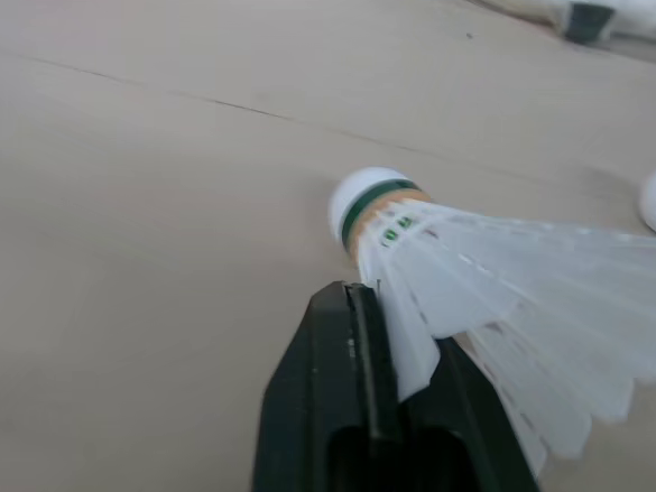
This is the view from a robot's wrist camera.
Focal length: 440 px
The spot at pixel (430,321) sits 3 inches from the camera.
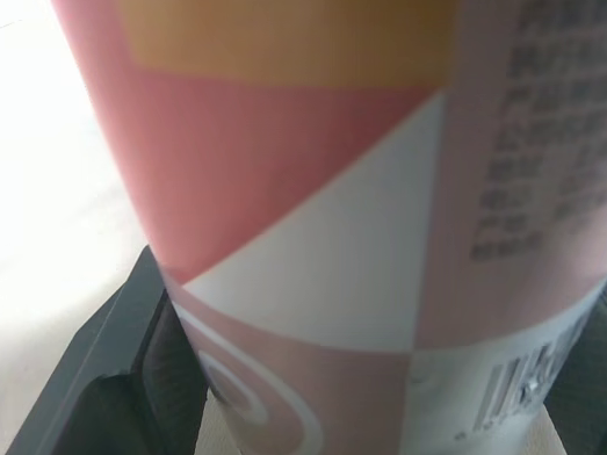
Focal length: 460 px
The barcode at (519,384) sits 2 inches from the camera.
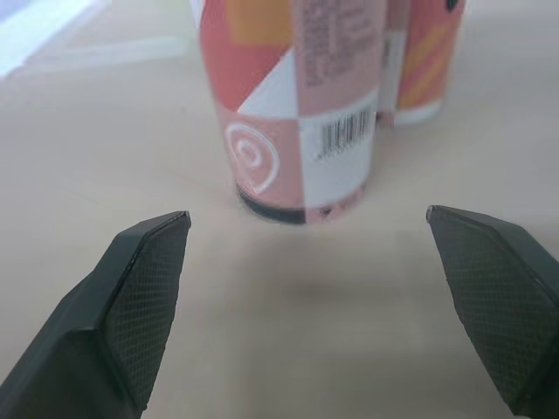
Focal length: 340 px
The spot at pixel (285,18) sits 4 inches from the camera.
